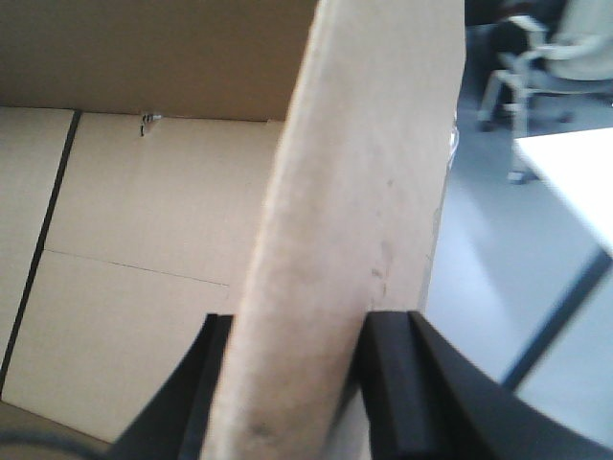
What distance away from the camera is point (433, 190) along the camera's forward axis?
219 mm

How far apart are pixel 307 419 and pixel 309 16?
0.214 m

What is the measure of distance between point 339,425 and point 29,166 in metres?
0.437

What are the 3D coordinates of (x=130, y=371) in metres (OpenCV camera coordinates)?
(-0.136, 0.123, 0.367)

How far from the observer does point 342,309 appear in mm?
98

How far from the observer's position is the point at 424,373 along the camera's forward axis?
89 mm

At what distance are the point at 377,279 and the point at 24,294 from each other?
0.392m

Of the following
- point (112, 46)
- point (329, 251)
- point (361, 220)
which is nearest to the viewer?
point (329, 251)

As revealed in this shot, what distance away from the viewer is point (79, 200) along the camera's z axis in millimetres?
422

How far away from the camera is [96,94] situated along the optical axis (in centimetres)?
39.1

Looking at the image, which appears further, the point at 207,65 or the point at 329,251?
the point at 207,65

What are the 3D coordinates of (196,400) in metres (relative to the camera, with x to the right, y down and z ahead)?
(-0.019, 0.032, 0.081)

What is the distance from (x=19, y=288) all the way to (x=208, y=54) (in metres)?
0.280

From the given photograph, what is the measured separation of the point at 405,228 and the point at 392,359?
8.4 centimetres

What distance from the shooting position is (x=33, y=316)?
40.8 centimetres

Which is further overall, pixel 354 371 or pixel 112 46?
pixel 112 46

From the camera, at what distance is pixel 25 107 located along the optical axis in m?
0.456

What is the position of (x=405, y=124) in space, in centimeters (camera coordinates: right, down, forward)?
(3.2, -2.8, 15.1)

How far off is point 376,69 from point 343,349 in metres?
0.065

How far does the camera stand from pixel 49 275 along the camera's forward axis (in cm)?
41.2

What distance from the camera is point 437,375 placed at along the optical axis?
0.084 m

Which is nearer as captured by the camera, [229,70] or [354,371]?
[354,371]

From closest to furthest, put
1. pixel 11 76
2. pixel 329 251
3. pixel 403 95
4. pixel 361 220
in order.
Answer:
pixel 329 251 < pixel 361 220 < pixel 403 95 < pixel 11 76
